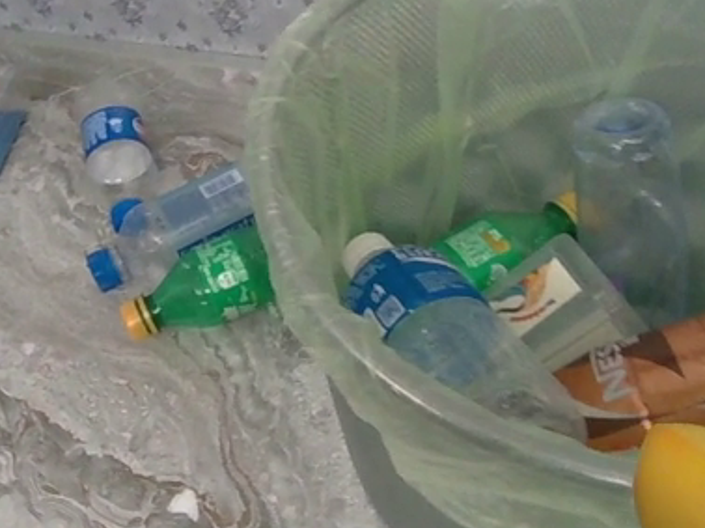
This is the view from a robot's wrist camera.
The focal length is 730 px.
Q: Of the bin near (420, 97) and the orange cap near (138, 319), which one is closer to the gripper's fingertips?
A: bin
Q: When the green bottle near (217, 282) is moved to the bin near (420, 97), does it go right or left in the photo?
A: right
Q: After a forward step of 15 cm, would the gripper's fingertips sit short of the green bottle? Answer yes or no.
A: Yes
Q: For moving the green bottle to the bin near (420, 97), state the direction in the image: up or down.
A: up
